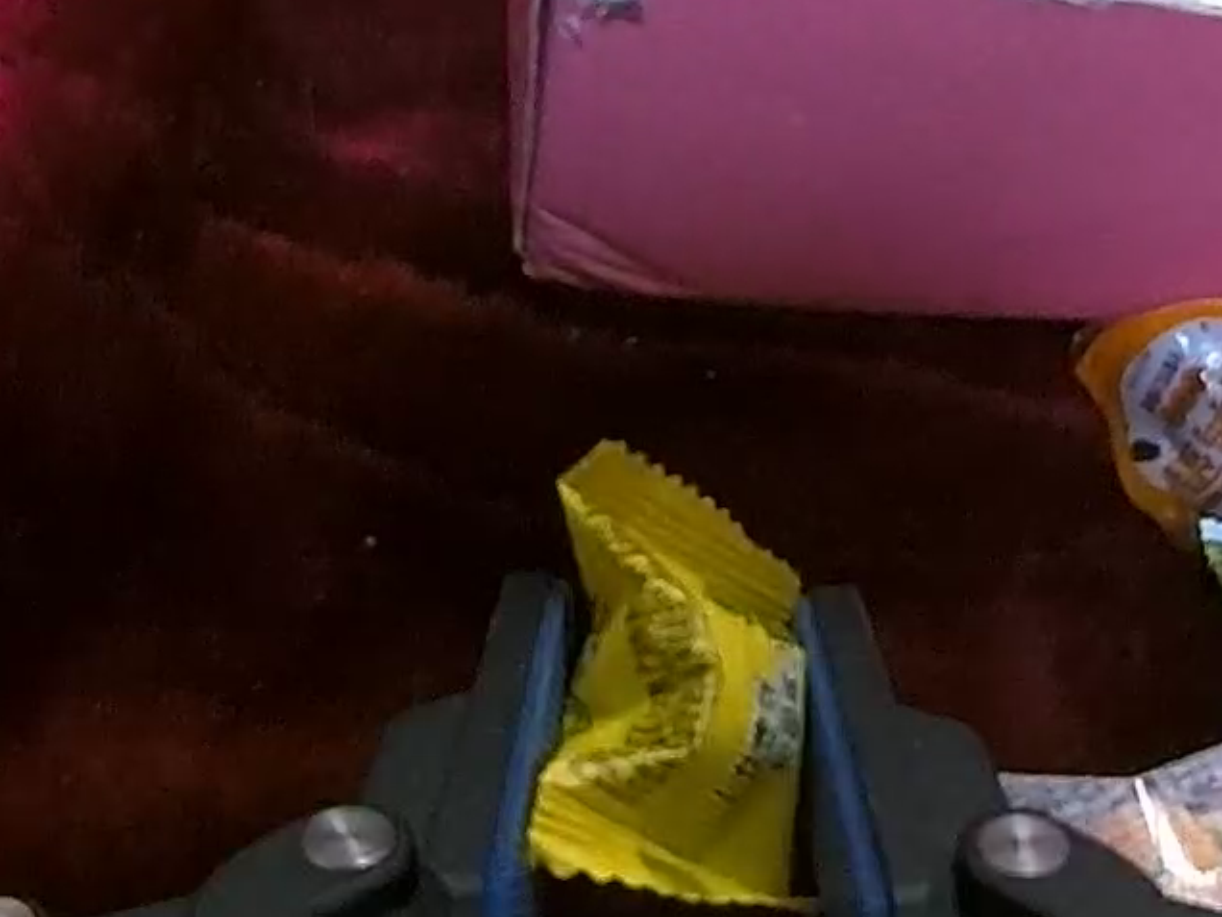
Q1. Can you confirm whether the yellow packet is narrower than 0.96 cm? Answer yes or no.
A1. No

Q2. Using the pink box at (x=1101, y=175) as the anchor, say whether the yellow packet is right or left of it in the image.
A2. Left

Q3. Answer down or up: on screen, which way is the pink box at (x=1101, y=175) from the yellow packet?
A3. Up

